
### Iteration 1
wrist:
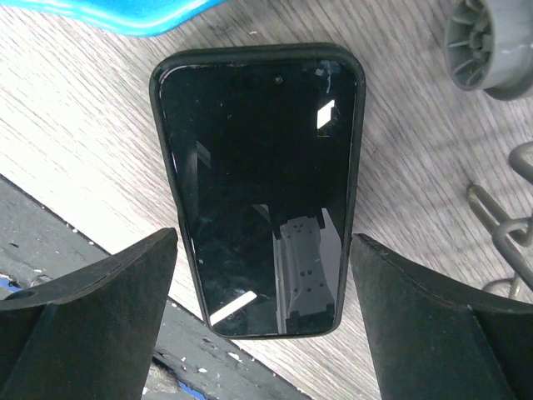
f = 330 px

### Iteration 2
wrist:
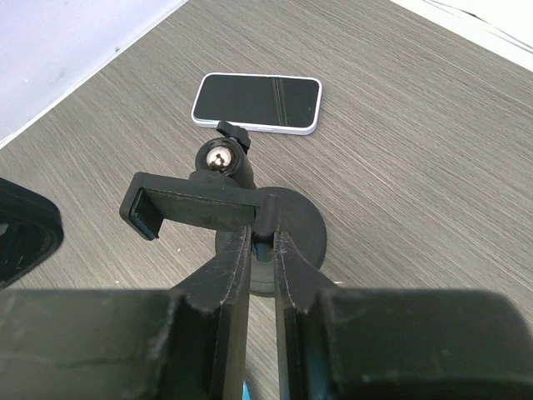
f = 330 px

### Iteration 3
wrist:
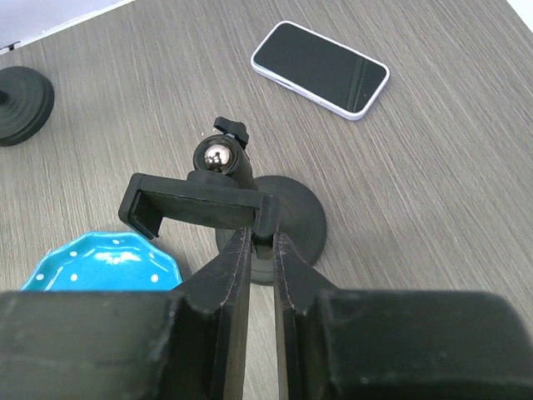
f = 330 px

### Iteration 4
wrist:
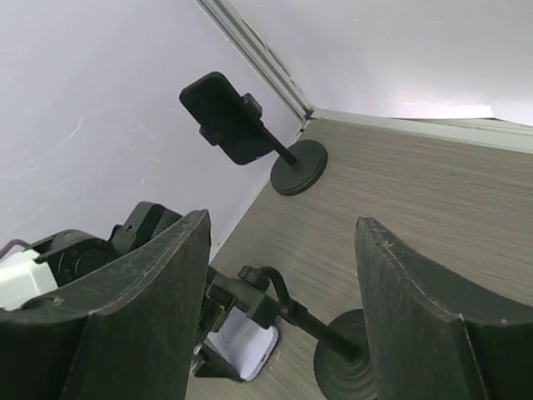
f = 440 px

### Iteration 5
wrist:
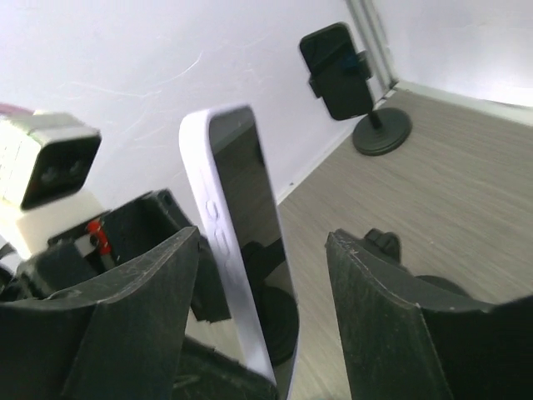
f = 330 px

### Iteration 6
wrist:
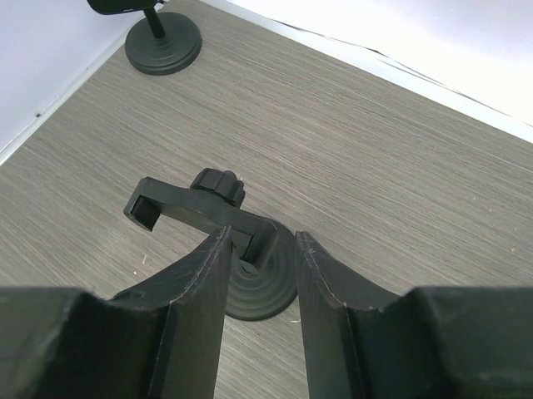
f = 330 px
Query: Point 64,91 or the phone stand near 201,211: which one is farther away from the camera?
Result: point 64,91
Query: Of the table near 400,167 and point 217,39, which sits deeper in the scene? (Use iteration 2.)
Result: point 217,39
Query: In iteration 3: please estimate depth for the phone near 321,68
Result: approximately 36.9 cm
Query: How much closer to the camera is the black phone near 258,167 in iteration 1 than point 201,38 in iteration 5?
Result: 39.6 cm
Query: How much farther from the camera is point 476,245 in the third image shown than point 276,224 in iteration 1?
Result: 16.0 cm
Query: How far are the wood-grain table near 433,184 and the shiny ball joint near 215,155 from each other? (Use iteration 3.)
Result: approximately 24.9 cm
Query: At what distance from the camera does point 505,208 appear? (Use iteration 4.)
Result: approximately 49.7 cm
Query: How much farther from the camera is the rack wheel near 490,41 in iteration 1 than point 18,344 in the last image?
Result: 5.2 cm
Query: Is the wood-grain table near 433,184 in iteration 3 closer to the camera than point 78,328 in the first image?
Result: no
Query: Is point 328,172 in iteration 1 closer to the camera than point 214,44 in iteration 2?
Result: yes
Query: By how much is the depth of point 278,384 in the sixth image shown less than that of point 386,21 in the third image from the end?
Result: 23.7 cm
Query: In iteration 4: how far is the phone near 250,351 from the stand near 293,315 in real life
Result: approximately 20.8 cm
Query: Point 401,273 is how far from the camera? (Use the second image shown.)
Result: approximately 30.4 cm
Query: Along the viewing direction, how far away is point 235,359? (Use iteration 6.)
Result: approximately 32.3 cm
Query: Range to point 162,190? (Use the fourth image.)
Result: approximately 78.2 cm
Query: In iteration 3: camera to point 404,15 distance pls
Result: approximately 38.7 cm
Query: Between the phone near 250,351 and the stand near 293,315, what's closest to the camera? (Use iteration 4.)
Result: the stand
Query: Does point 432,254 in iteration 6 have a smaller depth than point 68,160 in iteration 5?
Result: no
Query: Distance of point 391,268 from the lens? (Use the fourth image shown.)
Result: approximately 9.6 cm
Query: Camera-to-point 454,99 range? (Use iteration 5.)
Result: approximately 59.2 cm
